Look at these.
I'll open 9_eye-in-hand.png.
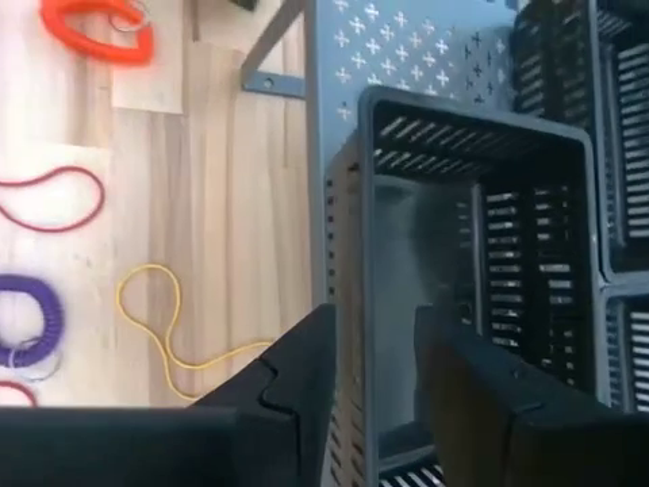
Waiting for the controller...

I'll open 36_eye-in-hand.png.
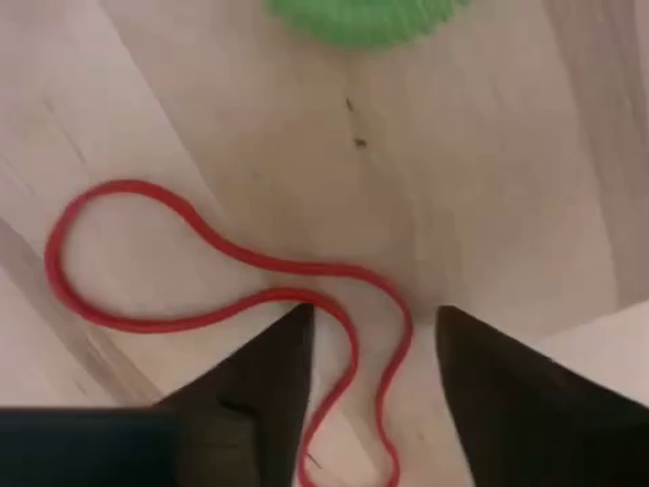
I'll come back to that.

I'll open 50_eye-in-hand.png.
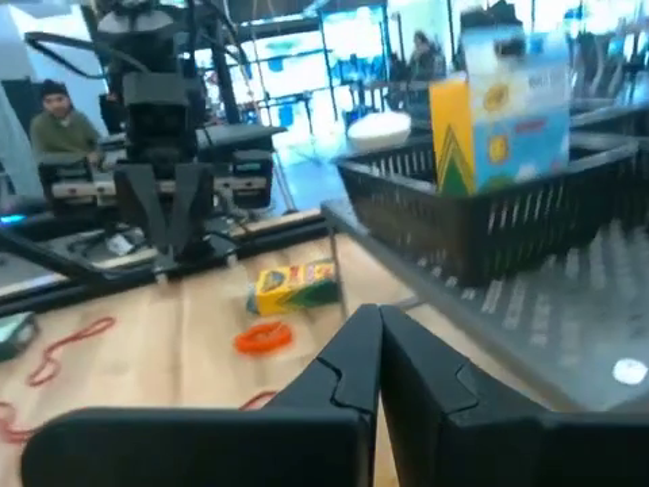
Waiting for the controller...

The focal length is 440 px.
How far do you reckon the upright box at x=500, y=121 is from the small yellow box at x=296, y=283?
approx. 0.357 m

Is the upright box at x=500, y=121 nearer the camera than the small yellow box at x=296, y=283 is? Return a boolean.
true

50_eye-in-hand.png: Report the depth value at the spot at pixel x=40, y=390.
approx. 0.457 m

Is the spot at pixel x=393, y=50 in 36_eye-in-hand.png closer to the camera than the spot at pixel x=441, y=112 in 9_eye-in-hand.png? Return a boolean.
true

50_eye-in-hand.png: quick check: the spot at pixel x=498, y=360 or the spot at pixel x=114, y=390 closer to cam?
the spot at pixel x=498, y=360

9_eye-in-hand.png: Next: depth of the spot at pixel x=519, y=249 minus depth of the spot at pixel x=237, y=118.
approx. -0.107 m

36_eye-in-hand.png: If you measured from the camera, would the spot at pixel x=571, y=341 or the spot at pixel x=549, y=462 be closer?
the spot at pixel x=549, y=462

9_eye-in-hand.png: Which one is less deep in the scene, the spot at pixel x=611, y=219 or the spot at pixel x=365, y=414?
the spot at pixel x=365, y=414

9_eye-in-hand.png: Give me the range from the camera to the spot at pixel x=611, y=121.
approx. 0.262 m

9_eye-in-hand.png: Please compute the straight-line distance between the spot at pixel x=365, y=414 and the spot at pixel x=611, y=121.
approx. 0.248 m

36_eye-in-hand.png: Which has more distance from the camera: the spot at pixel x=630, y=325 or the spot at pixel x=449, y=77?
the spot at pixel x=630, y=325

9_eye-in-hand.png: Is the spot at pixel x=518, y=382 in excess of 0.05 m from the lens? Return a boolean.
true

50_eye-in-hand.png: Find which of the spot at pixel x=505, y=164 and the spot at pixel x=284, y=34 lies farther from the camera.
the spot at pixel x=284, y=34

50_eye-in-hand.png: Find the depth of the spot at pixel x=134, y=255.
approx. 0.792 m

